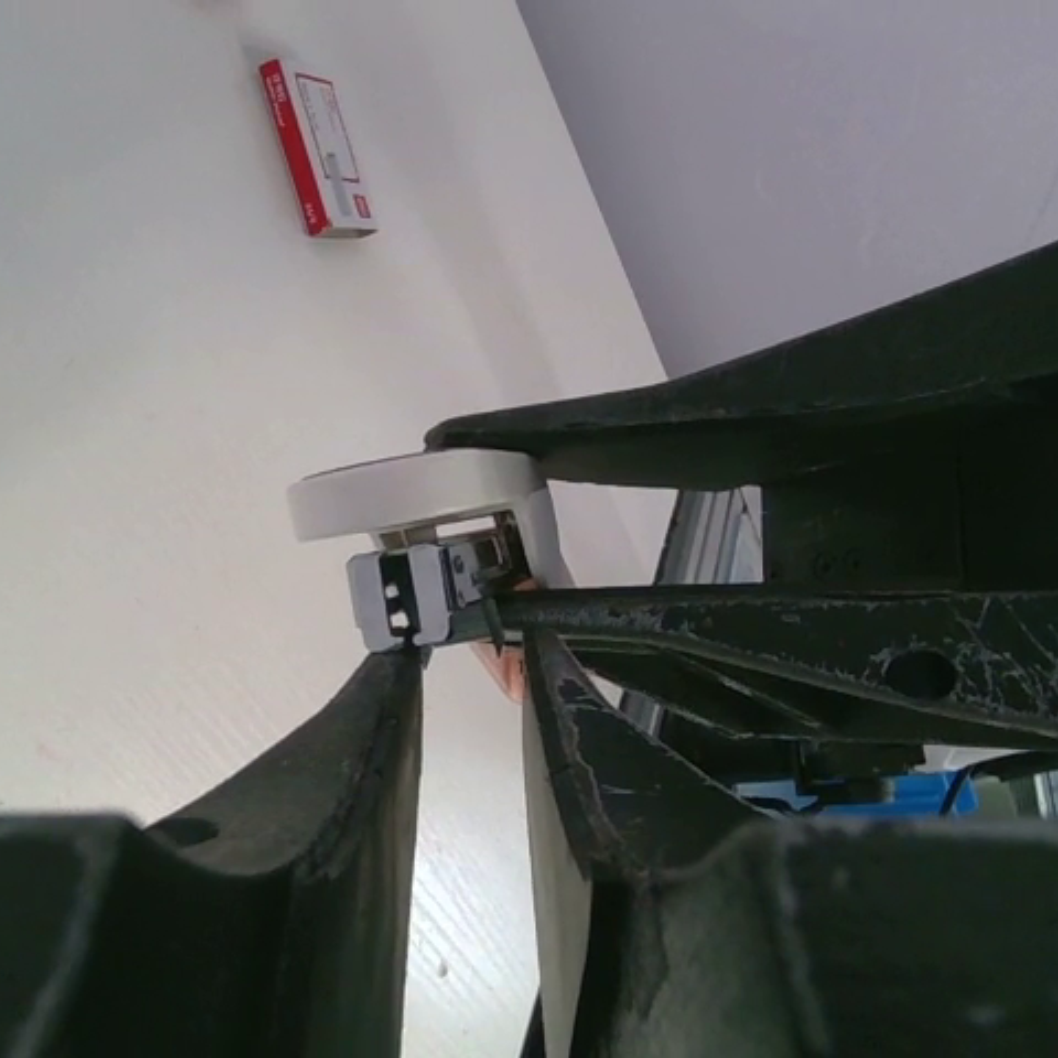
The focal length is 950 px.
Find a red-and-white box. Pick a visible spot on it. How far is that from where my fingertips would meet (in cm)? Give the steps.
Where the fingertips would meet: pixel (470, 648), depth ≈ 14.9 cm
Red-and-white box: pixel (303, 100), depth ≈ 37.3 cm
Forward = object depth − fingertip depth = 37.3 − 14.9 = 22.4 cm
Right of the fingertips ≈ -6.9 cm
Down from the fingertips ≈ -19.0 cm
Total distance = √(forward² + right² + down²) = √(22.4² + (-6.9)² + (-19.0)²) = 30.2 cm
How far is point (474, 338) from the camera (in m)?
0.49
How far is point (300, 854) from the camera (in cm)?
6.3
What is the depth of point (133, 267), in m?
0.30
